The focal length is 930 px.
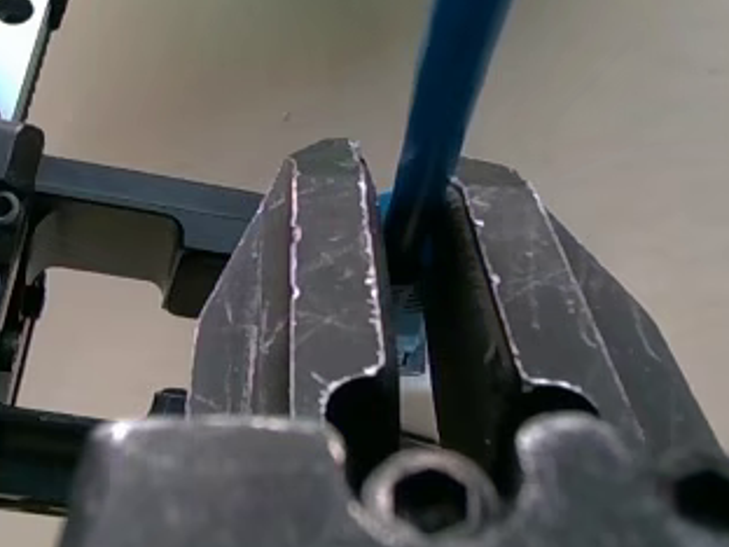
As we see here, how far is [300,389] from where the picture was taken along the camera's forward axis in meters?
0.062

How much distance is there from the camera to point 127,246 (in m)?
0.126

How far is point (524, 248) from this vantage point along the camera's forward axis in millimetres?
76

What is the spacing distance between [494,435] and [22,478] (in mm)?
70

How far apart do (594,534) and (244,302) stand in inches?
1.34

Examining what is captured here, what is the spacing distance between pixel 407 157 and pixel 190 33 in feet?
0.473

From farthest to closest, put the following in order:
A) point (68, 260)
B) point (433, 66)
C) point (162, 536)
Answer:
1. point (68, 260)
2. point (433, 66)
3. point (162, 536)

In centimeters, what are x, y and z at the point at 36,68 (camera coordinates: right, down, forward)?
(-5.3, -3.3, 14.3)

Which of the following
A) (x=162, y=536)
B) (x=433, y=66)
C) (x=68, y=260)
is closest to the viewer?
(x=162, y=536)

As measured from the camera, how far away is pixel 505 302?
0.232 feet

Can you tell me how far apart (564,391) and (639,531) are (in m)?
0.020

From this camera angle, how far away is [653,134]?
0.482 feet

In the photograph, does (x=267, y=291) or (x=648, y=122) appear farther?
(x=648, y=122)

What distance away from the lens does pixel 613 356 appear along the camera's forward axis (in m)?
0.069

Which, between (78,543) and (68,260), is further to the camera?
(68,260)

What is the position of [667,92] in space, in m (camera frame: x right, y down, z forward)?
(0.048, -0.029, 0.148)

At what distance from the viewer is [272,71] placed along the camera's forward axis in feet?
0.631

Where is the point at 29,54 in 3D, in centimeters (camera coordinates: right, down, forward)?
(-5.3, -3.5, 14.1)

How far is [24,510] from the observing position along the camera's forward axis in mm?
120

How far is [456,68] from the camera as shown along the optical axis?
0.069 metres

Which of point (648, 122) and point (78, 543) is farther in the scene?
point (648, 122)
